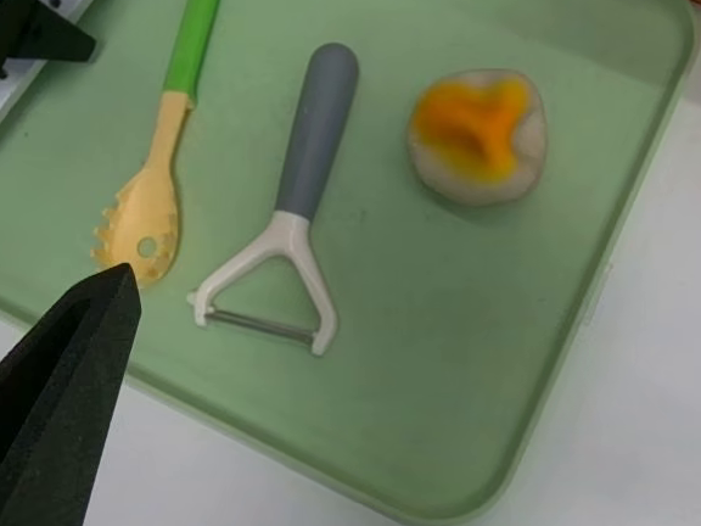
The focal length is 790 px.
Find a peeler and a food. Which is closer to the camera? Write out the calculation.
Peeler: at (332, 63), depth ~ 36.2 cm
Food: at (478, 118), depth ~ 32.0 cm
Comparison: 32.0 < 36.2
Answer: food
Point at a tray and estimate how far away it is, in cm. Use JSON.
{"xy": [397, 417], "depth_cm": 34.1}
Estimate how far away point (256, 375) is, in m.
0.355
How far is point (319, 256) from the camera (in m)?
0.364
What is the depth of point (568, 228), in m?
0.348
